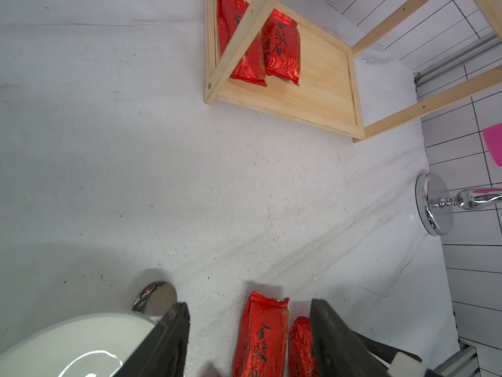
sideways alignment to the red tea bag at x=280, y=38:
4.9 centimetres right
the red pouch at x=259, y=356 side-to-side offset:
1.6 centimetres right
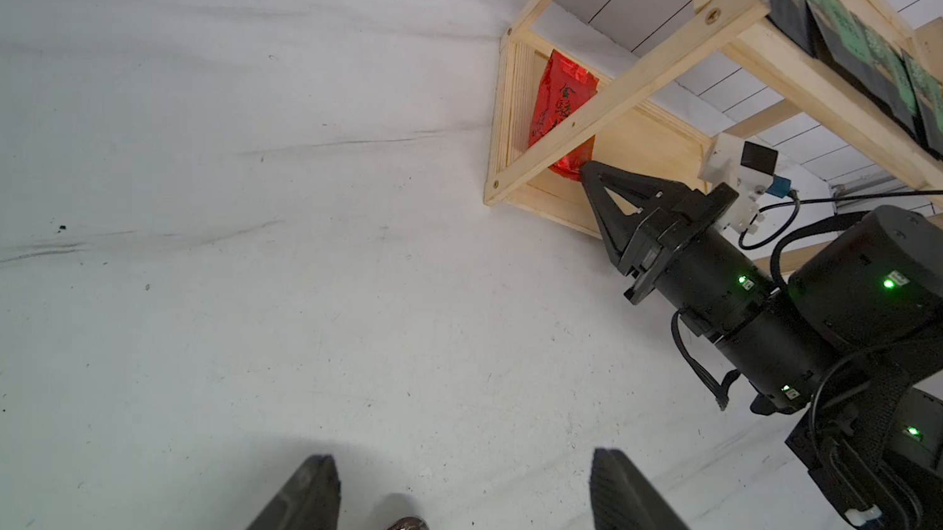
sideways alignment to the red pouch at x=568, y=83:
11.1 centimetres right
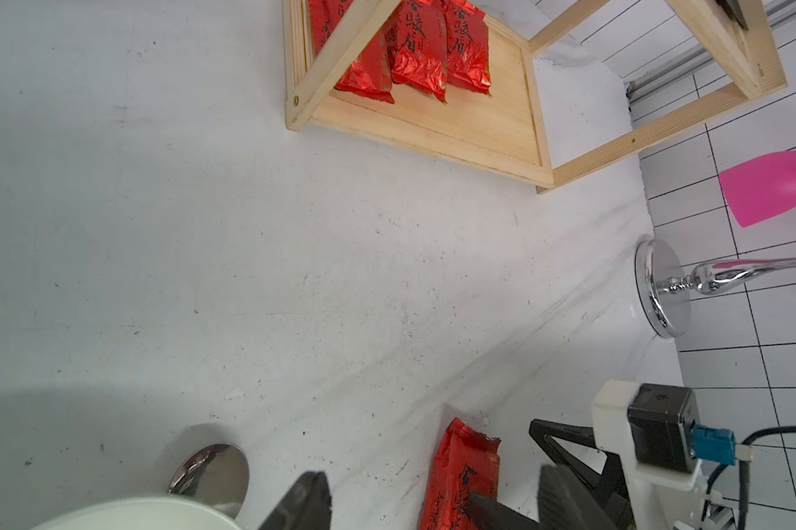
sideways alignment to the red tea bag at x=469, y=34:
4.4 centimetres right
